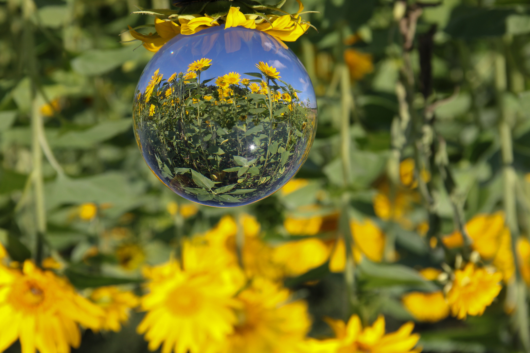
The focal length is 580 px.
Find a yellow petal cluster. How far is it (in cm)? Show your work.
Pixel: (230, 20)
Edges: (130, 31), (308, 23)
Apparent span = √((308 - 130)² + (31 - 23)²) = 178 px
Actual span ≈ 8.6 cm
Distance from the camera = focal length × actual span / apparent span = 580 × 8.6 / 178 = 28.0 cm
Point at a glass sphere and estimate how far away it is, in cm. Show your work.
Pixel: (225, 115)
Edges: (134, 118), (316, 111)
Apparent span = √((316 - 134)² + (118 - 111)²) = 182 px
Actual span ≈ 8.7 cm
Distance from the camera = focal length × actual span / apparent span = 580 × 8.7 / 182 = 27.7 cm
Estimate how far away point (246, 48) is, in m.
0.271
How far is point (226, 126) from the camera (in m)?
0.272
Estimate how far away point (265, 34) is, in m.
0.282
